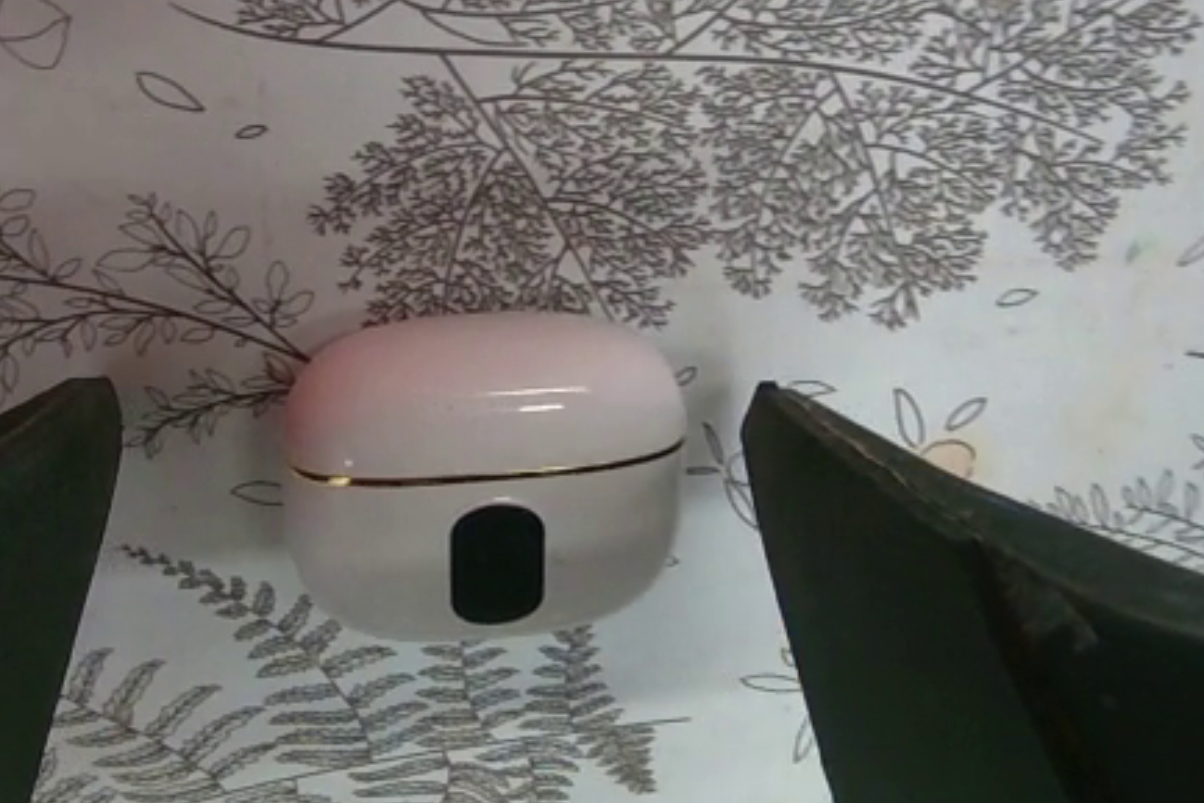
To fit around the white case-like pod, the fingers should spread 0.05 m.
Measured from the camera, the white case-like pod is 0.13 m away.
